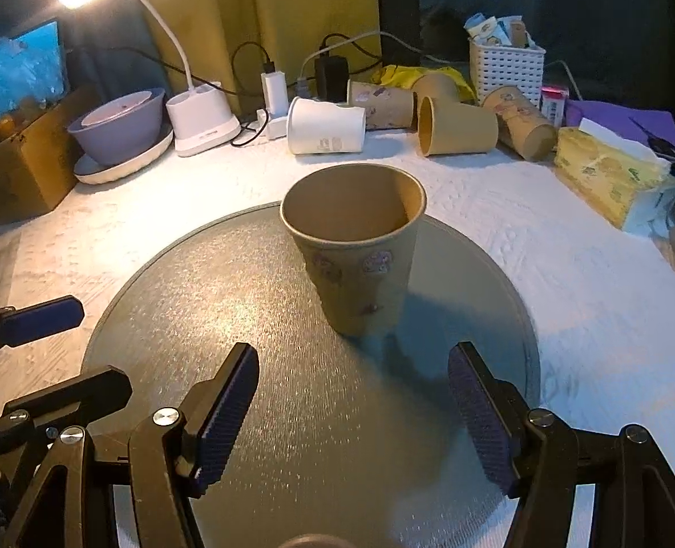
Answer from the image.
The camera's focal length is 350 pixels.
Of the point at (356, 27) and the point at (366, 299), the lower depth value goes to the point at (366, 299).
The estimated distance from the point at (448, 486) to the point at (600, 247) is 0.235 m.
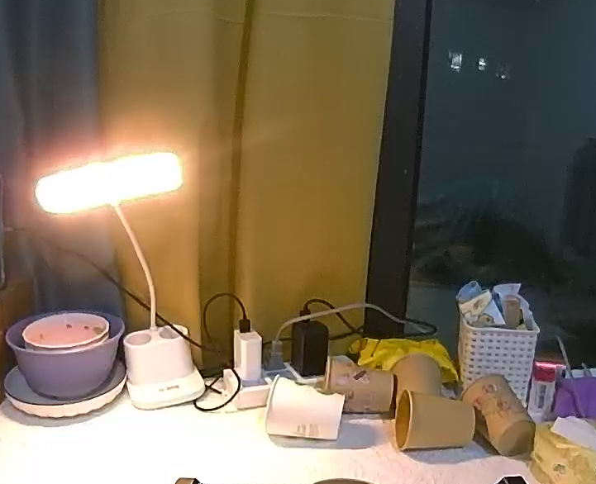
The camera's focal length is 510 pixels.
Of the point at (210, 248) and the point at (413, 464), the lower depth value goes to the point at (413, 464).
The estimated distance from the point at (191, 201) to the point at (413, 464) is 0.420 m.
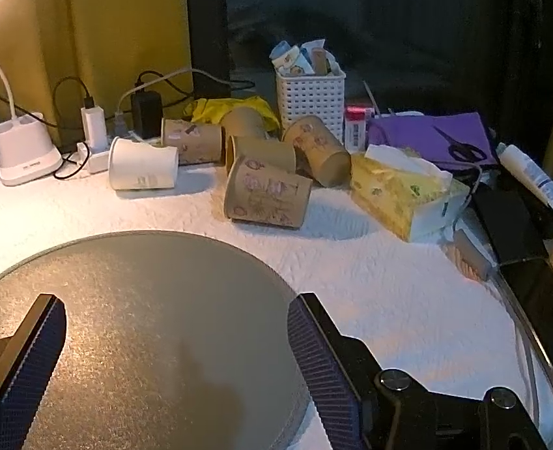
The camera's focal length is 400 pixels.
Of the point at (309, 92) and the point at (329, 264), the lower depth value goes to the point at (329, 264).
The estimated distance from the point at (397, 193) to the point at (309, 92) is 0.237 m.
